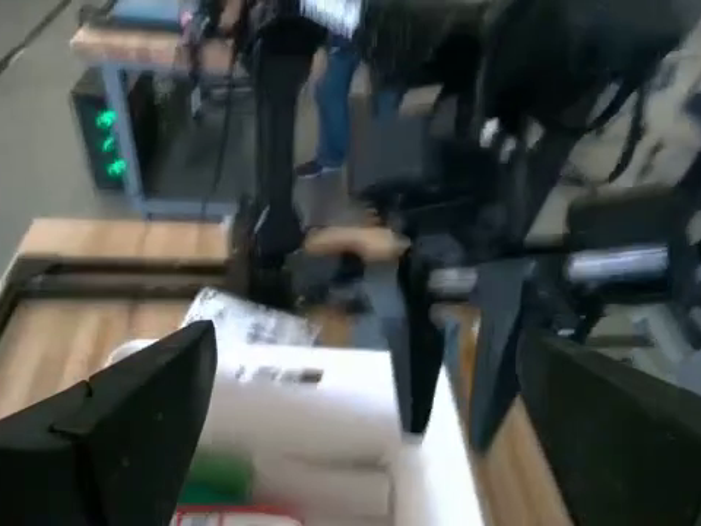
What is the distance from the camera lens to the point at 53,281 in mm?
698

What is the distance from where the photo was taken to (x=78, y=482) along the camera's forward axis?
5.5cm

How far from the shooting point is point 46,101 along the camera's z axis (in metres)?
2.722

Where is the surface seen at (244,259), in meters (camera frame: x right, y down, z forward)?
(-0.171, -0.006, 0.757)

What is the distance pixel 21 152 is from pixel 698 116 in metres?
3.916

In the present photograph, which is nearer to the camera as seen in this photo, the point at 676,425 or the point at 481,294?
the point at 676,425

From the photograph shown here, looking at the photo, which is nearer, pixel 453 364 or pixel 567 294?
pixel 567 294

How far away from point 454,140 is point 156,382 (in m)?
0.145

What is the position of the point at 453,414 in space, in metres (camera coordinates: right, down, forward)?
(0.087, 0.129, 0.405)

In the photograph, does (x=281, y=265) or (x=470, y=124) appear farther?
(x=281, y=265)

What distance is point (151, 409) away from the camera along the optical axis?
0.239 feet

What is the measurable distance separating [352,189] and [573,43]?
114mm

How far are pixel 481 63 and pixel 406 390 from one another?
0.162m

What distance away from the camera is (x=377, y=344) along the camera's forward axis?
2.215 ft

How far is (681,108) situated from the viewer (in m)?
3.140

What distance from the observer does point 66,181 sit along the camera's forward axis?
2.227 metres

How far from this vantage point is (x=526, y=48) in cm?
21.7
